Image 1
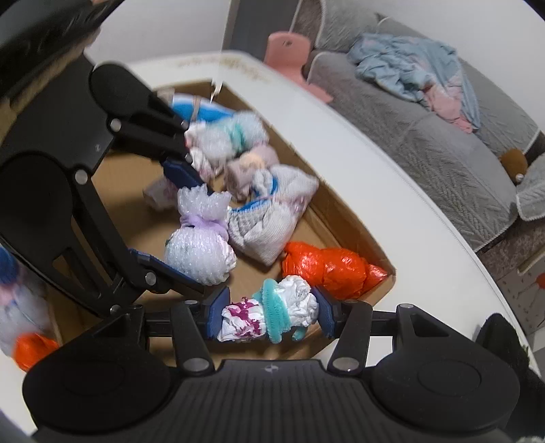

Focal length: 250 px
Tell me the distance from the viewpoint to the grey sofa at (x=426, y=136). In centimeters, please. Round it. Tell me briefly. Its depth is about 80 cm.
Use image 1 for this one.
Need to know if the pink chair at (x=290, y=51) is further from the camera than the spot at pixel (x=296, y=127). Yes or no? Yes.
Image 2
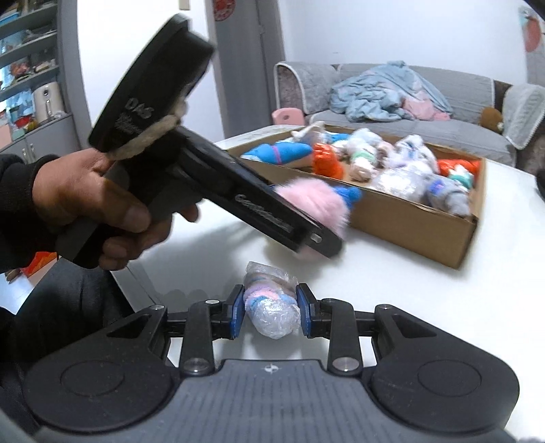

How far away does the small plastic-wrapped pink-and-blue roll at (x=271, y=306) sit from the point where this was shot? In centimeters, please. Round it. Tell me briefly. 11 cm, roughly.
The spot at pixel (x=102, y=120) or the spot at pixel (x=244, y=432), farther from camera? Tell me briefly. The spot at pixel (x=102, y=120), it's more distant.
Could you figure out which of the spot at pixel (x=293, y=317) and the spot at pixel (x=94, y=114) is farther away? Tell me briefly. Probably the spot at pixel (x=94, y=114).
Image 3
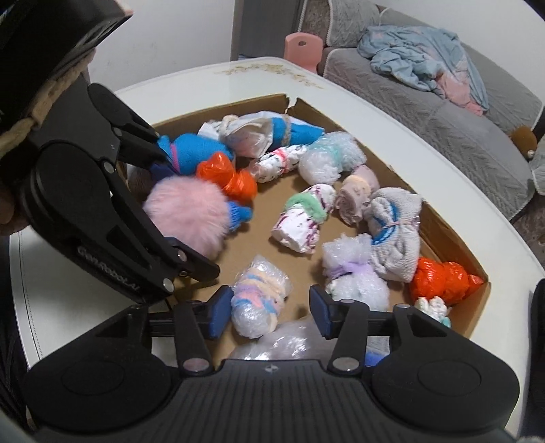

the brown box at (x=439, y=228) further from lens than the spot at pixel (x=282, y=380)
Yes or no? Yes.
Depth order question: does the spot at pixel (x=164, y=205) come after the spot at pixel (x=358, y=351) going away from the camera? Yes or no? Yes.
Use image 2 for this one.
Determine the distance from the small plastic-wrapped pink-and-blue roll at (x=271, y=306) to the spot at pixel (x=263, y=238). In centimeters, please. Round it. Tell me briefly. The distance is about 13 cm.
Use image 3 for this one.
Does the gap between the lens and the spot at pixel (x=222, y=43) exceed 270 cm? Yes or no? No.
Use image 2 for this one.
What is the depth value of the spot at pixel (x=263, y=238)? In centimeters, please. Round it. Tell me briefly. It's roughly 23 cm from the lens.
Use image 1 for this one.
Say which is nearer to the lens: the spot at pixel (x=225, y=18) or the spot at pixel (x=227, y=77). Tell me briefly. The spot at pixel (x=227, y=77) is closest.
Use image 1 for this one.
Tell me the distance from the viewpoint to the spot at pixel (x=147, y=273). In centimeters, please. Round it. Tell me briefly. It's roughly 11 cm from the lens.
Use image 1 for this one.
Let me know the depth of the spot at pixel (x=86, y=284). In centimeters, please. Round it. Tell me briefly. Approximately 9 cm.
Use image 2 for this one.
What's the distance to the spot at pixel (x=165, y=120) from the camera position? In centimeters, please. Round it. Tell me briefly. It's about 11 cm away.
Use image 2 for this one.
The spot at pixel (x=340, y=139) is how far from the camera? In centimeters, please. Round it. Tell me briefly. Maybe 39 cm.
